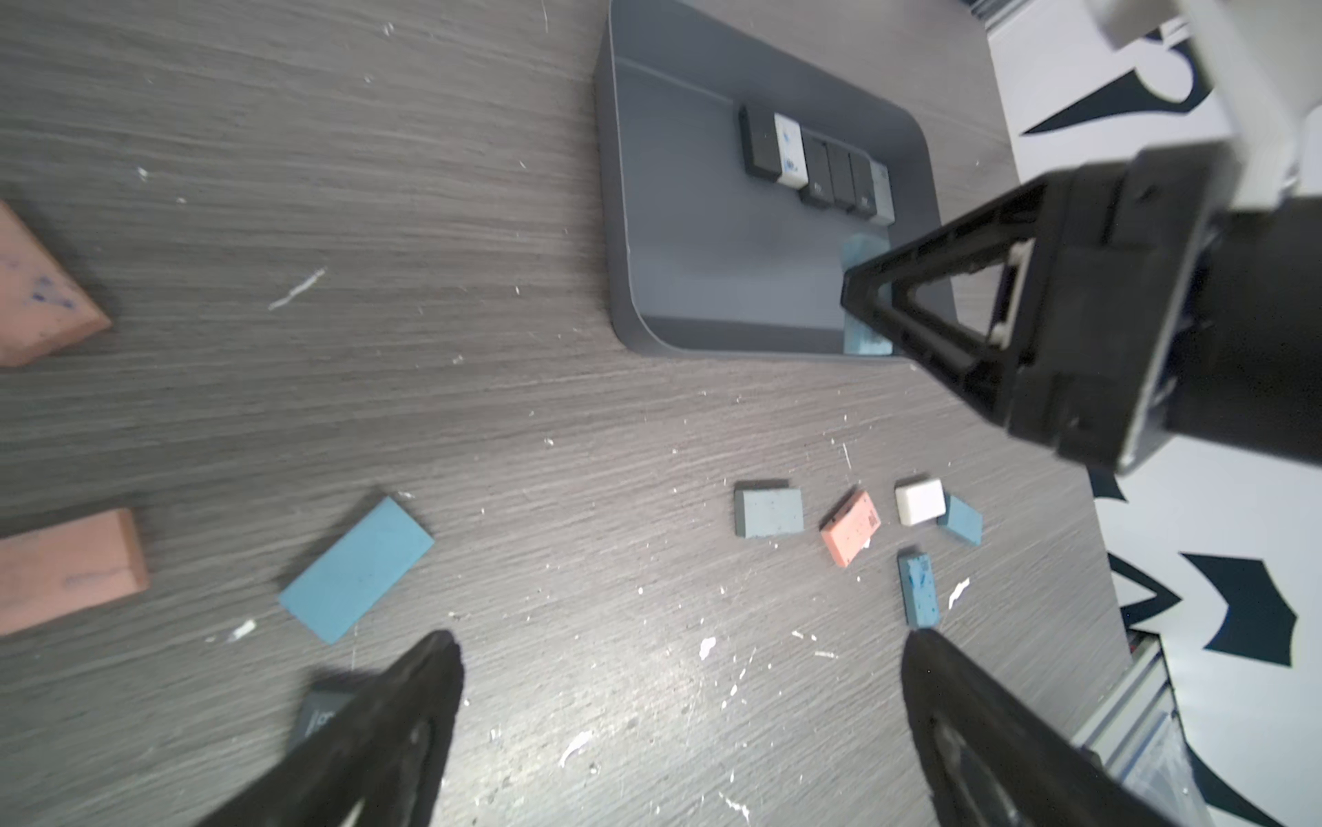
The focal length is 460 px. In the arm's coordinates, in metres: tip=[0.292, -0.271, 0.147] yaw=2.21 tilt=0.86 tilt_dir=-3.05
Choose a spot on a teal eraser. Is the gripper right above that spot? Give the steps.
Teal eraser: pixel (369, 558)
Going straight down, the gripper lands at: (521, 584)
Error right in the picture: about -0.059 m
Error up in the picture: about 0.013 m
Picture right, in the arm's axes = (cos(yaw), sin(yaw)) = (cos(2.21), sin(2.21)) = (-0.597, 0.803)
Picture up, in the arm's axes = (-sin(yaw), cos(yaw)) = (-0.803, -0.597)
Move = error right * picture right + error up * picture up = -0.059 * (-0.597, 0.803) + 0.013 * (-0.803, -0.597) = (0.025, -0.055) m
Target = tip + move = (0.292, -0.271) + (0.025, -0.055) = (0.317, -0.326) m
Length of the move = sqrt(0.025^2 + (-0.055)^2) = 0.060 m
Lined up (within 0.02 m)? 0.060 >= 0.02, so no
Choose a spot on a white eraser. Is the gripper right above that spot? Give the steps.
White eraser: pixel (787, 127)
Going straight down, the gripper lands at: (521, 584)
Error right in the picture: about 0.161 m
Error up in the picture: about 0.280 m
Picture right, in the arm's axes = (cos(yaw), sin(yaw)) = (cos(2.21), sin(2.21)) = (-0.597, 0.803)
Picture up, in the arm's axes = (-sin(yaw), cos(yaw)) = (-0.803, -0.597)
Move = error right * picture right + error up * picture up = 0.161 * (-0.597, 0.803) + 0.280 * (-0.803, -0.597) = (-0.321, -0.038) m
Target = tip + move = (0.292, -0.271) + (-0.321, -0.038) = (-0.029, -0.309) m
Length of the move = sqrt((-0.321)^2 + (-0.038)^2) = 0.323 m
Lined up (within 0.02 m)? 0.323 >= 0.02, so no
